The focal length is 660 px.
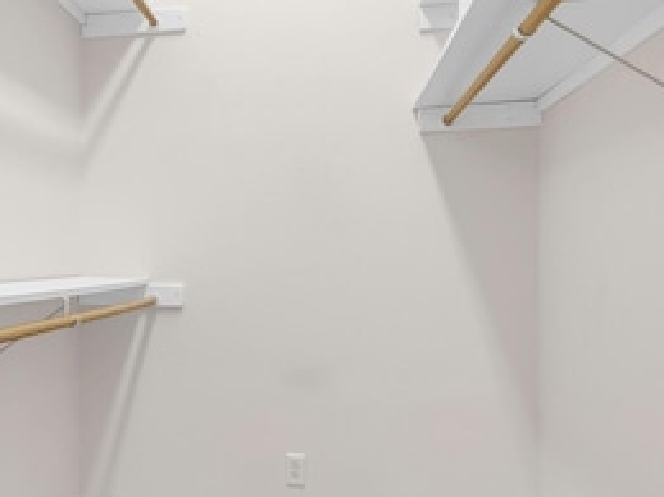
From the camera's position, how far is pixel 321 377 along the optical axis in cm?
214

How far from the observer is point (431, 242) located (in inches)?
84.4

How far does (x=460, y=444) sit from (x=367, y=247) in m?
0.67

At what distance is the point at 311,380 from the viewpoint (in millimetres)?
2140

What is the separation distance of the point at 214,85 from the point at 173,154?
10.2 inches

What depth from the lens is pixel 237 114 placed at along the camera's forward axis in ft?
7.12

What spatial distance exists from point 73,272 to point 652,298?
160 cm

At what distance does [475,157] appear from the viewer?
7.08 ft

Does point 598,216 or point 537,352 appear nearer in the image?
point 598,216

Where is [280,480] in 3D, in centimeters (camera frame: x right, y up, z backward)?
(-18, -77, -212)

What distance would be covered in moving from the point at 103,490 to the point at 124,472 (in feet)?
0.32

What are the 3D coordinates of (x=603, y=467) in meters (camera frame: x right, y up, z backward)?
(0.60, -0.51, -1.64)

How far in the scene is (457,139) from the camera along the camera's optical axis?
2.16 metres

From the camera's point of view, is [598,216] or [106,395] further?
[106,395]

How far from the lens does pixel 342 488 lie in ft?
6.96

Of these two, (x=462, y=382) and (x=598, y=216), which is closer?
(x=598, y=216)

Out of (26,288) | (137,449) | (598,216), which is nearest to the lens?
(26,288)

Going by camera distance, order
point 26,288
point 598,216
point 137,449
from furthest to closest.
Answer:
point 137,449, point 598,216, point 26,288

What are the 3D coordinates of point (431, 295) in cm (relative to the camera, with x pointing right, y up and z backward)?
(28, -16, -214)

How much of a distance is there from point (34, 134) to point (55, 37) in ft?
1.17

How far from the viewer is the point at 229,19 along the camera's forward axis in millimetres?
2191

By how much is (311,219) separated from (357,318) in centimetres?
35

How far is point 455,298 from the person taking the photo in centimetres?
214
